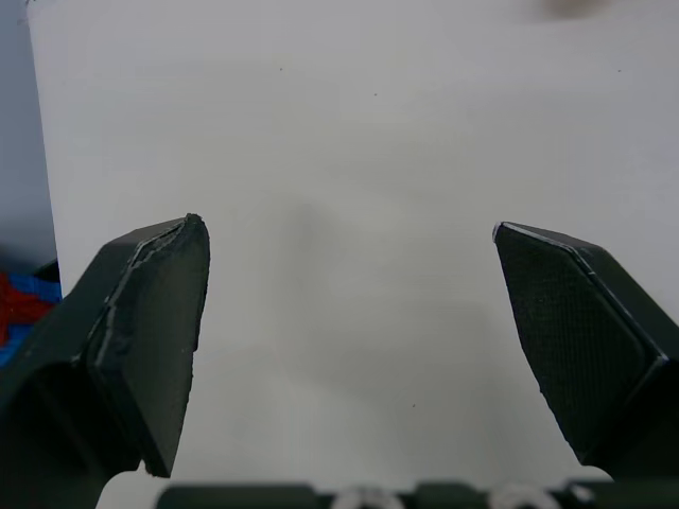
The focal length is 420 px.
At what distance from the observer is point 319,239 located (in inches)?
5.70

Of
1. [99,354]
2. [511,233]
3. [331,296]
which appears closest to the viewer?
[99,354]

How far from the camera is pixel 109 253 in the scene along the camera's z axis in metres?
0.068

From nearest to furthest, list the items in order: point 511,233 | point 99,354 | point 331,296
point 99,354 < point 511,233 < point 331,296

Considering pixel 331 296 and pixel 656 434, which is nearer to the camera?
pixel 656 434

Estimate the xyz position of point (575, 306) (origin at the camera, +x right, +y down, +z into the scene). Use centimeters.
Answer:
(4.0, 0.9, 7.0)

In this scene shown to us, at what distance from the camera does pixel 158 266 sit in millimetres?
68

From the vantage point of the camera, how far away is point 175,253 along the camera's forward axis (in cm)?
7.5

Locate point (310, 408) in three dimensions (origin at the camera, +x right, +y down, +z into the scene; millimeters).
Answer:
(-9, 44, 117)

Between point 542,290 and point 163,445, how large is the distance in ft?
0.239

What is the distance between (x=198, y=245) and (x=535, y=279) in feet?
0.233

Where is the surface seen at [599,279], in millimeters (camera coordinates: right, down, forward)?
(41, 4, 66)

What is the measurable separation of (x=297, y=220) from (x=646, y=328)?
0.112m

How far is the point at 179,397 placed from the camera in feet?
0.248

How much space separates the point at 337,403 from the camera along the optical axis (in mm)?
115

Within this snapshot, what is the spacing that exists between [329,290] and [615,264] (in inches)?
3.27

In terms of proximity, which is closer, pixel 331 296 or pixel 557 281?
pixel 557 281

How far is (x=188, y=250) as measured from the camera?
0.276ft

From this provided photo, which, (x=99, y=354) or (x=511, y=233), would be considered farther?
(x=511, y=233)

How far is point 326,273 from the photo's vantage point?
0.138 m

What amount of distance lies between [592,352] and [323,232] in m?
0.095

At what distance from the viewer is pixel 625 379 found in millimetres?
60

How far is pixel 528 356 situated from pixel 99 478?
3.17 inches
